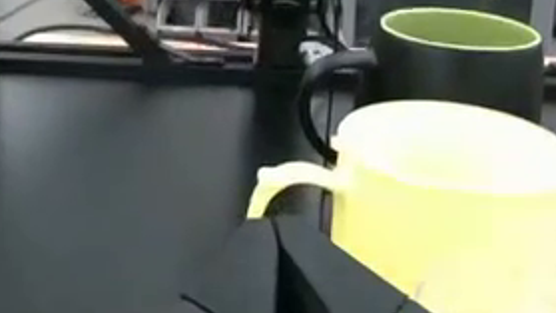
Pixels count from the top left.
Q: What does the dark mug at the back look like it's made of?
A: It looks like glazed ceramic.
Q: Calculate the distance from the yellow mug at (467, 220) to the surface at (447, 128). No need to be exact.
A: It's about 71mm.
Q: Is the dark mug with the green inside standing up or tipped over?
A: Standing upright
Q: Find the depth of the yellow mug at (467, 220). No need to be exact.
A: Approximately 204mm.
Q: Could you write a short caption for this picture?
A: A gripper reaches toward a pale yellow mug with a dark mug behind it.
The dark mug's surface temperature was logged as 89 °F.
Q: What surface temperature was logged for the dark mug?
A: 89 °F
